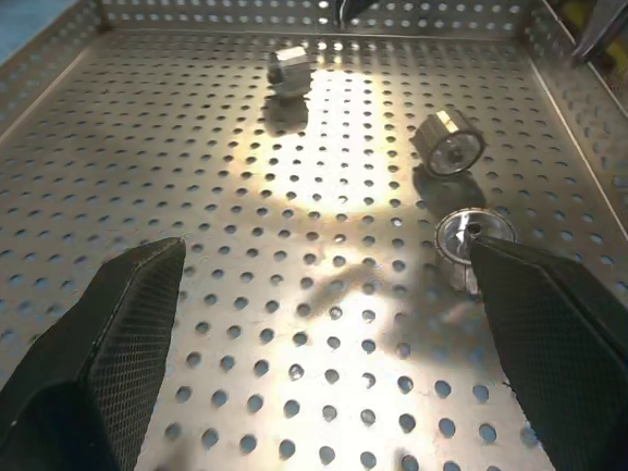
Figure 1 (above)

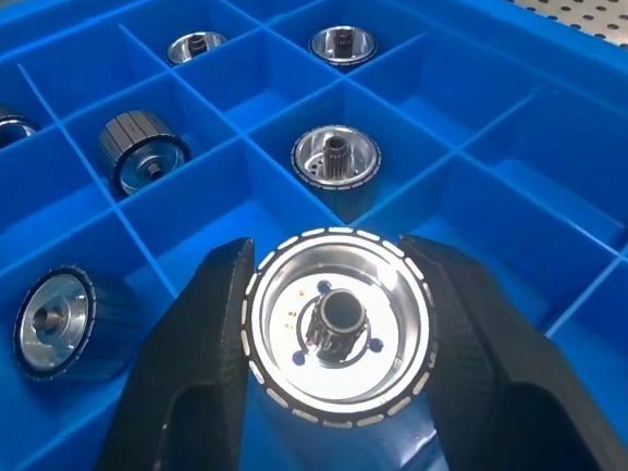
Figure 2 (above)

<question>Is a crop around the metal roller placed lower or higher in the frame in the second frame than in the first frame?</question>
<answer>lower</answer>
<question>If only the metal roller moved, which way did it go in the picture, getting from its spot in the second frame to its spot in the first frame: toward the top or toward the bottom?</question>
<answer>toward the top</answer>
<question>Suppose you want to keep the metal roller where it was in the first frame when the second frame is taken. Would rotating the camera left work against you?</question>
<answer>no</answer>
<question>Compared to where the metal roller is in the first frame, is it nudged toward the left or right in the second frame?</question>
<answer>left</answer>
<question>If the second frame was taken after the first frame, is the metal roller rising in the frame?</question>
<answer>no</answer>
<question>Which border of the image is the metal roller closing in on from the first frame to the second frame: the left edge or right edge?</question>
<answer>left edge</answer>
